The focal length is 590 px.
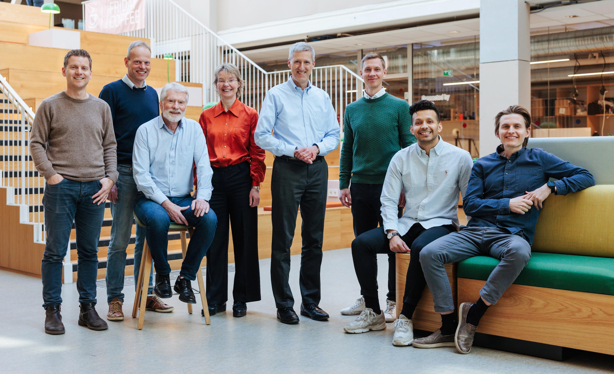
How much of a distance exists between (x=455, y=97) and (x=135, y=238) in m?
7.75

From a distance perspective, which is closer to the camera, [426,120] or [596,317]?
[596,317]

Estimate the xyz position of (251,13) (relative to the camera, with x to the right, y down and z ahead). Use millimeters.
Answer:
(-1064, -3306, 11188)

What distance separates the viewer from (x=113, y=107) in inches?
134

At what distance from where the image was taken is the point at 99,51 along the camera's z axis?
9.37 metres

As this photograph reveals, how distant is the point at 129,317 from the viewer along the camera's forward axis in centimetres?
353

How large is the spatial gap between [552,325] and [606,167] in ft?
3.09

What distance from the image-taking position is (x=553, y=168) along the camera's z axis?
298cm

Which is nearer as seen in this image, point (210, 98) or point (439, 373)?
point (439, 373)

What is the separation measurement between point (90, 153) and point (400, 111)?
1741mm

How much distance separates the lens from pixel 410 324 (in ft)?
9.73

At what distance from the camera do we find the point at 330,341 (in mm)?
2973

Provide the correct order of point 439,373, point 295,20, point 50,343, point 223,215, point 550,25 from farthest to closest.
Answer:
point 295,20 → point 550,25 → point 223,215 → point 50,343 → point 439,373

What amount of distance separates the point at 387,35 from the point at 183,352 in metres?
8.31

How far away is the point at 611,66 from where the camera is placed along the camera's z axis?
9.17m

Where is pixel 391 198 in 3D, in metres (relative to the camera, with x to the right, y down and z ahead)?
(0.46, 0.06, 3.19)

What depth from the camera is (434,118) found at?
3121 mm

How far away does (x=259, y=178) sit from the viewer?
3.49m

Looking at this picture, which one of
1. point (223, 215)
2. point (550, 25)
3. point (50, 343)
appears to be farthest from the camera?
point (550, 25)

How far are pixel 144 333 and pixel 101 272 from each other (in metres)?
1.77

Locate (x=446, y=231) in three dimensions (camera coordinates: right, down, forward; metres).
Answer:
(0.73, 0.23, 3.07)

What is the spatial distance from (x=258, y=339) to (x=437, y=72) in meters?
8.84

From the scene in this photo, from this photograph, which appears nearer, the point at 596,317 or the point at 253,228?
the point at 596,317
